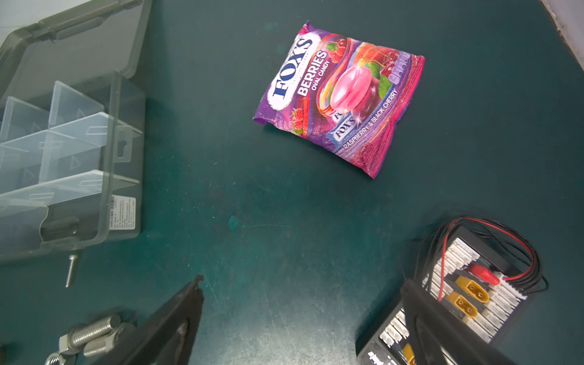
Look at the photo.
is the hex bolt seen at (71,341) on the right of the claw? Format: JSON
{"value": false}

Please indicate whether the gripper jaws are to the right or left of the thin screw seen at (74,257) in the image. Format: JSON
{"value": "right"}

Direction in the image for moving the thin screw seen at (74,257) to the hex bolt seen at (71,341)? Answer up or down. Format: JSON
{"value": "down"}

